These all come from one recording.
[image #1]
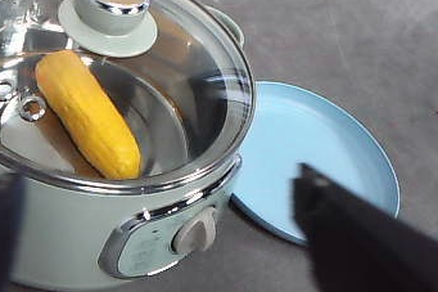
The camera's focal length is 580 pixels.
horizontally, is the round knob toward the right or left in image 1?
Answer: left
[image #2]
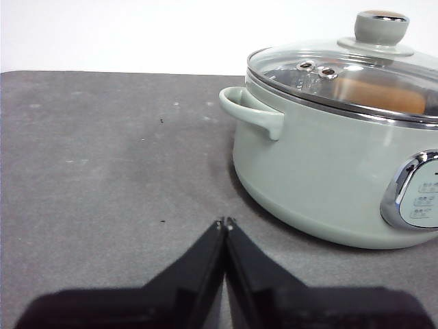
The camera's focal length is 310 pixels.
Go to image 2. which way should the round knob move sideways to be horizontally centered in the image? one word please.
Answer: left
